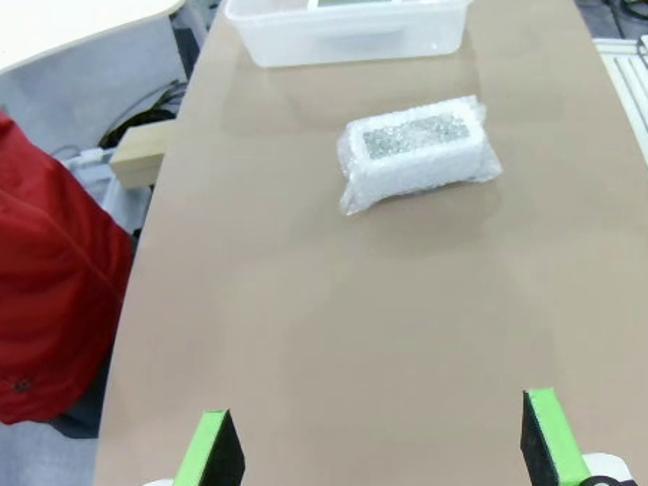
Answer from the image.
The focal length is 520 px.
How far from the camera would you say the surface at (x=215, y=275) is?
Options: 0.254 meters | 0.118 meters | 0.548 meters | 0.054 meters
0.548 meters
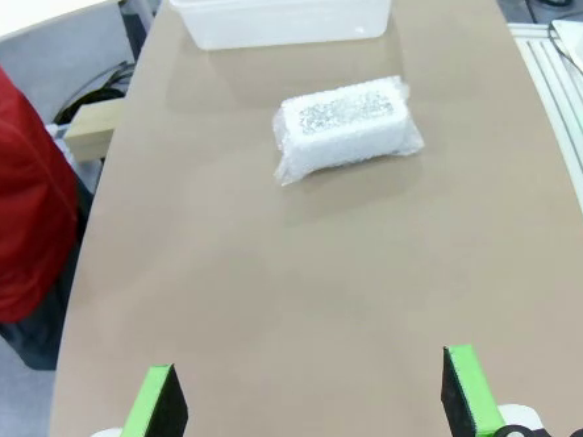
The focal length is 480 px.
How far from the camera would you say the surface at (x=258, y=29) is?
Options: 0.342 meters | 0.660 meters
0.660 meters
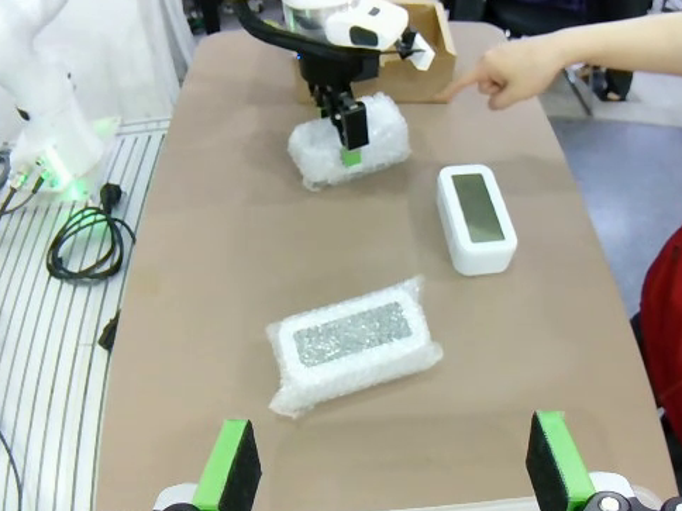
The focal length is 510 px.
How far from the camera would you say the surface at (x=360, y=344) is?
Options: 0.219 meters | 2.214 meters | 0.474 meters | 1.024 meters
0.474 meters
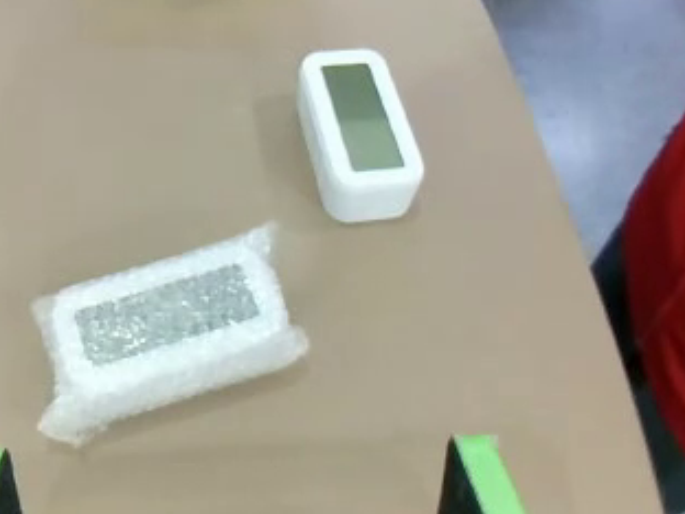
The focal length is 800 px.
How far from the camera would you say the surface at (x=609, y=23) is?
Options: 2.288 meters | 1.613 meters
2.288 meters
